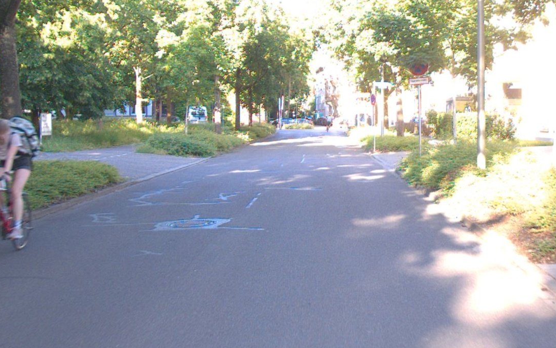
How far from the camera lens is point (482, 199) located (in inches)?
511

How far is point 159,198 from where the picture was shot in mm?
17252

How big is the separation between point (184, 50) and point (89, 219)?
89.6ft

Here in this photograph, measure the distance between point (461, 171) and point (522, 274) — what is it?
6.95 meters

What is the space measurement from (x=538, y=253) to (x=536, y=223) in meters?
1.27

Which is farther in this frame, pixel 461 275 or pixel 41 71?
pixel 41 71

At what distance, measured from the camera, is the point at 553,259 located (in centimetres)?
898

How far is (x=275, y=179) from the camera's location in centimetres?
2110

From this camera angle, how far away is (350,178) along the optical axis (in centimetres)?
2115

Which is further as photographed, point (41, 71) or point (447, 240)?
point (41, 71)

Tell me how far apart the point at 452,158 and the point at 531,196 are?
23.2 feet

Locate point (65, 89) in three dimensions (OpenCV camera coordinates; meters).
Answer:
(-9.03, -3.46, 35.91)

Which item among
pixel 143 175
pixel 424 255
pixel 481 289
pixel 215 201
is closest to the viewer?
pixel 481 289

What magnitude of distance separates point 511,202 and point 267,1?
136 feet

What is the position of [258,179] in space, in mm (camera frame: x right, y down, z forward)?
(-482, 134, 21410)

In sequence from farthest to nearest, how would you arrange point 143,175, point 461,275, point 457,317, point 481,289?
point 143,175
point 461,275
point 481,289
point 457,317

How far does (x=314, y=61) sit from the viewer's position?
58321 millimetres

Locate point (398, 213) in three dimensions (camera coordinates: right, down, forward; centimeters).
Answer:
(200, 63, 1366)

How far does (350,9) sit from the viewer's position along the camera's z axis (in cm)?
3654

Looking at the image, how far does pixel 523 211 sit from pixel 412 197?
4.82m

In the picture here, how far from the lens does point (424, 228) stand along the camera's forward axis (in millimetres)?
11812

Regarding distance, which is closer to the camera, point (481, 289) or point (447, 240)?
point (481, 289)

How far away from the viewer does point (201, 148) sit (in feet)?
117
